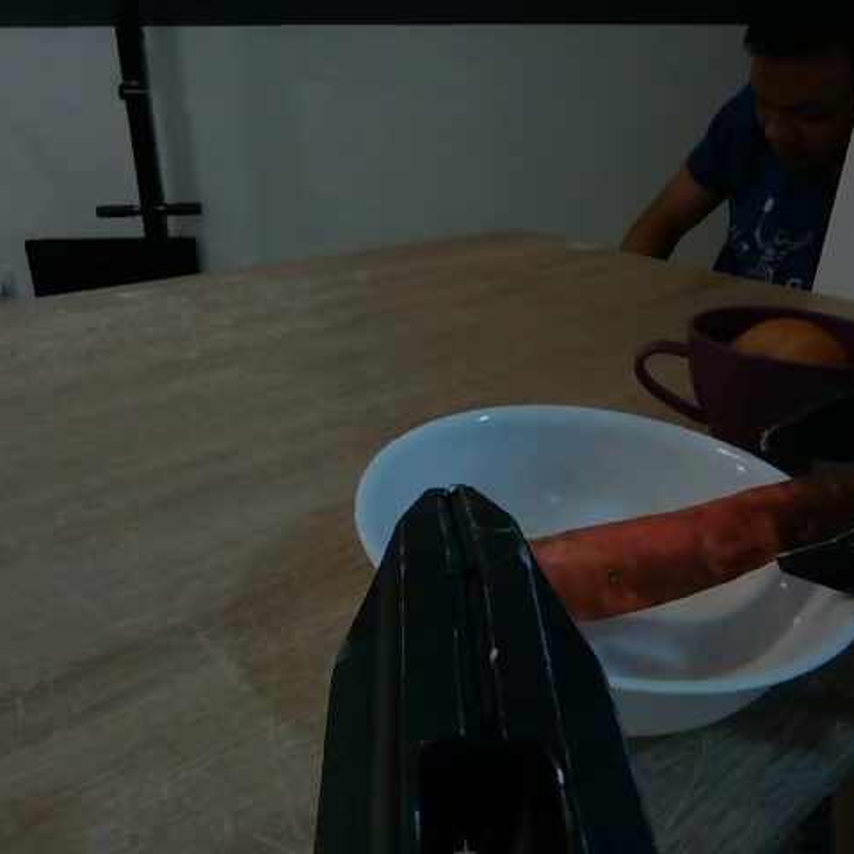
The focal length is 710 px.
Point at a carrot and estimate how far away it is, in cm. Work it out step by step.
Location: (618, 568)
Endpoints: (713, 501), (731, 579)
Apparent size = √((731 - 713)² + (579 - 501)²) = 80 px
Real size ≈ 2.4 cm
Depth = focal length × real size / apparent size = 710 × 2.4 / 80 = 21.3 cm
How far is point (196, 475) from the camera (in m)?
0.348
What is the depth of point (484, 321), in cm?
57.6
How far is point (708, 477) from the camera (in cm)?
27.2
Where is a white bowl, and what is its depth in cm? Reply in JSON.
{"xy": [685, 662], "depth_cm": 23.1}
